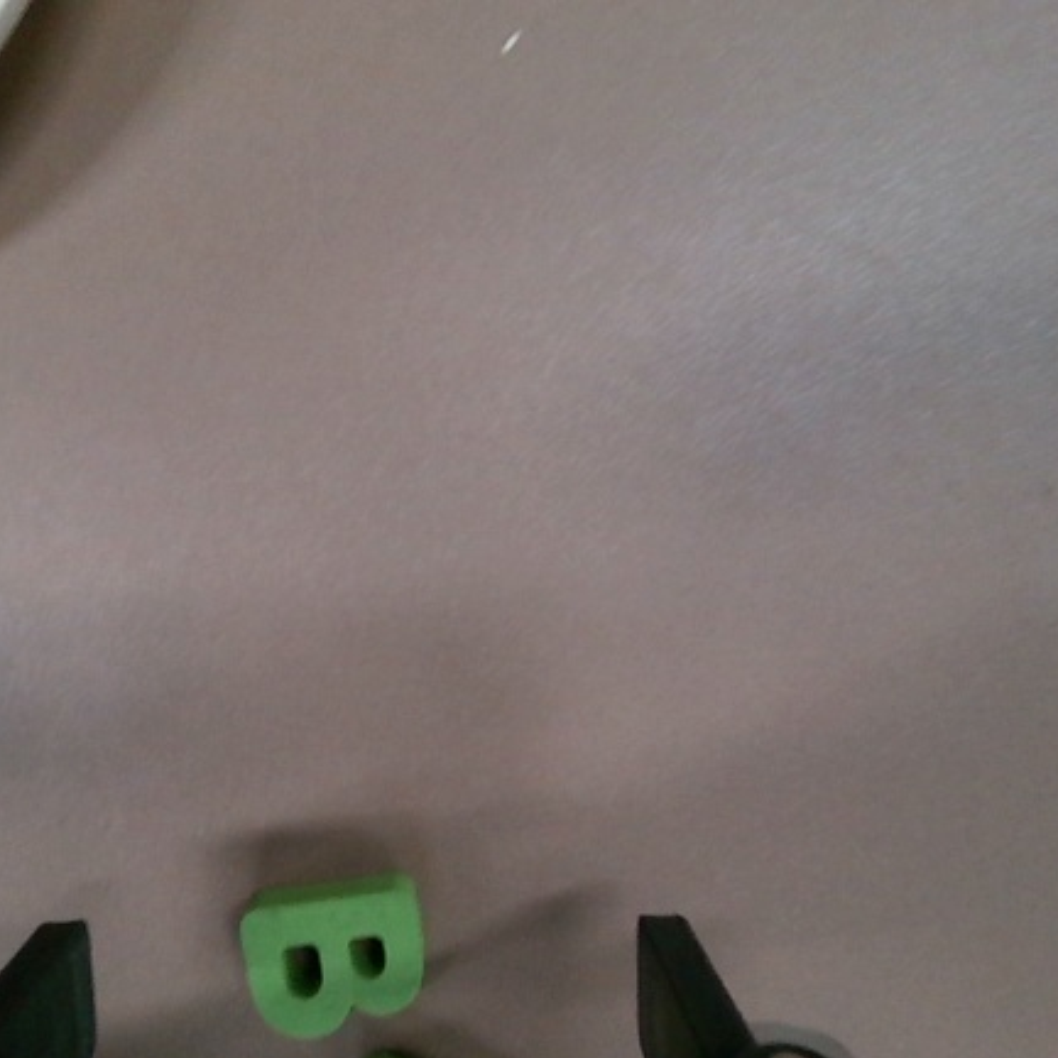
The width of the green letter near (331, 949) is 3 cm.
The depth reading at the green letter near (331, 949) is 16 cm.
